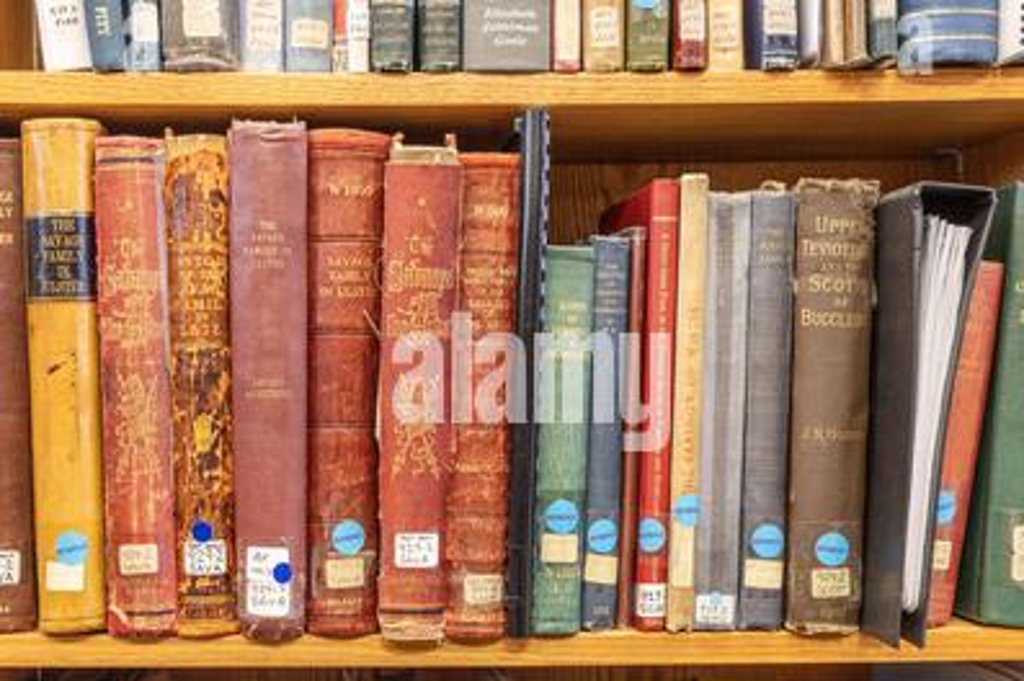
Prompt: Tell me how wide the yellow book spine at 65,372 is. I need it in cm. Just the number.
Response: 3.7

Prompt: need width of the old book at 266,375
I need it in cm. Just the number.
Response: 4.0

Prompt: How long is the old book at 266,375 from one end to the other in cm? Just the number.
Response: 30.8

